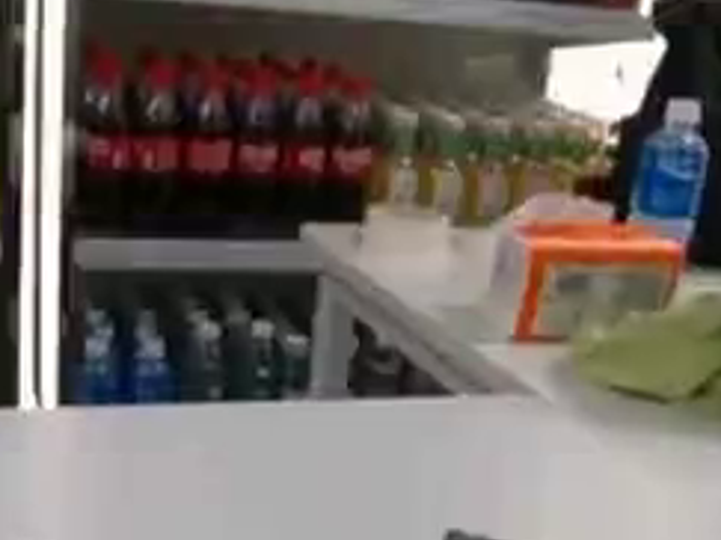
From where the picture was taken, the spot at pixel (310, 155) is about 5 ft away.
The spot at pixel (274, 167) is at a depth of 5 ft.
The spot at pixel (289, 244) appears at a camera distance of 5 ft.
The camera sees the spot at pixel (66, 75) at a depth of 4 ft.
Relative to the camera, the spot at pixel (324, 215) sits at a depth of 5 ft.
